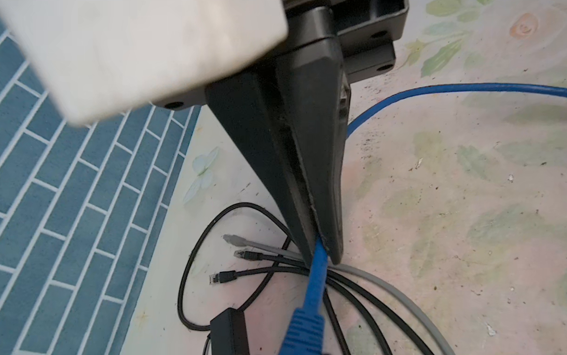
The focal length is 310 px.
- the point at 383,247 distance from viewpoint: 29.6 cm
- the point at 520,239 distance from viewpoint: 22.9 cm
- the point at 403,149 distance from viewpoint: 33.3 cm
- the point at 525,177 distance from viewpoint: 24.6 cm
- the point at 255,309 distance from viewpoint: 36.4 cm
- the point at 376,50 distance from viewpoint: 14.1 cm
